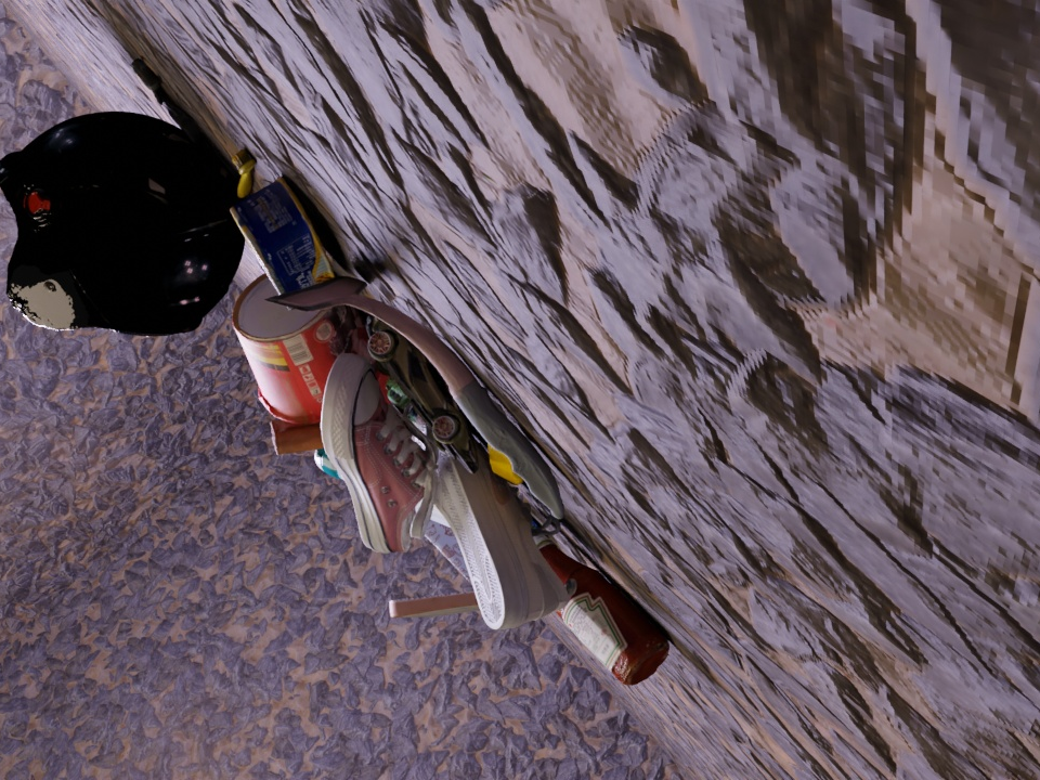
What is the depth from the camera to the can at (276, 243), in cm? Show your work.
Edges: (256, 190), (309, 288)
True size across the line of sight ~ 9.1 cm
Size in the image = sqrt((309 - 256)**2 + (288 - 190)**2) = 111 px
Focal length ~ 990 px
Distance = focal length * true size / size in the image = 990 * 9.1 / 111 = 81.2 cm
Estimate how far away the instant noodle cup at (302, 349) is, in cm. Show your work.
Edges: (341, 308), (293, 425)
True size across the line of sight ~ 12.4 cm
Size in the image = sqrt((341 - 293)**2 + (425 - 308)**2) = 126 px
Distance = focal length * true size / size in the image = 990 * 12.4 / 126 = 97.4 cm
